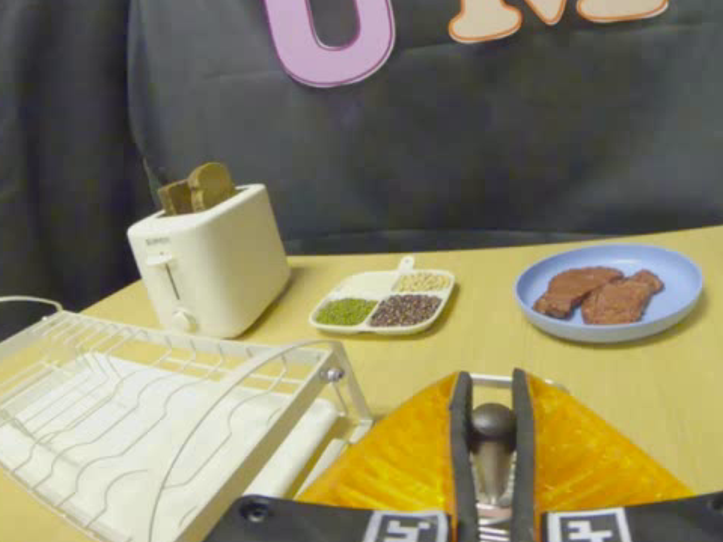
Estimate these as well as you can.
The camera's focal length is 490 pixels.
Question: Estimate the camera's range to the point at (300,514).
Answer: 8.0 cm

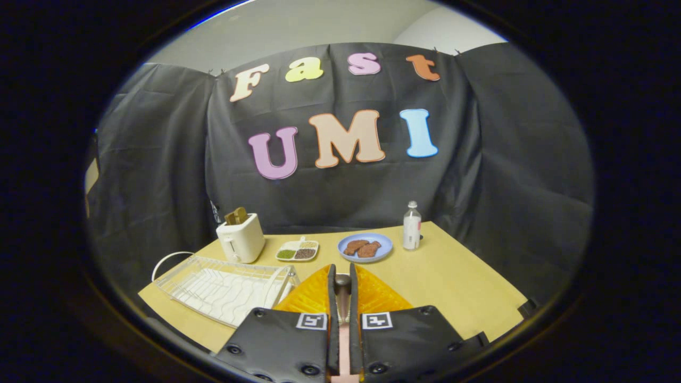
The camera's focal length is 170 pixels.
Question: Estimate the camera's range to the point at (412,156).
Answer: 82.0 cm

